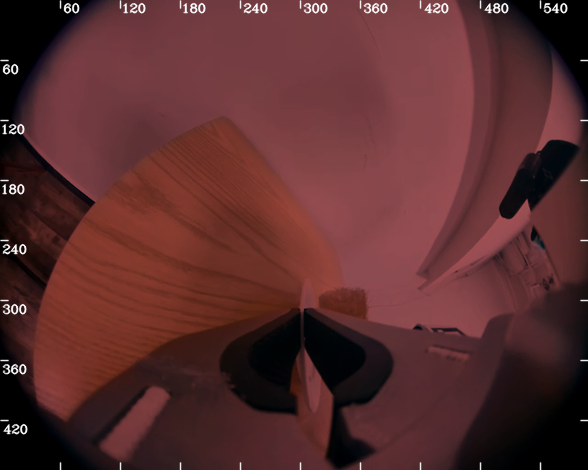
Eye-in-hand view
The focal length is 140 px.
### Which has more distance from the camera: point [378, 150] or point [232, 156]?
Point [378, 150]

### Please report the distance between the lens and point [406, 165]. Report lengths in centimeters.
30.2cm

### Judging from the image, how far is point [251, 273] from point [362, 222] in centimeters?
46.8cm

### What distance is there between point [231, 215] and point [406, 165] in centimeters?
44.5cm

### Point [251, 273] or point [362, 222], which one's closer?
Point [251, 273]

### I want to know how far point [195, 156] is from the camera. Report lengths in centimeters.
12.4cm

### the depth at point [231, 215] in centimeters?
15.1cm

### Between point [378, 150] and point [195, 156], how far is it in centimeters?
36.6cm

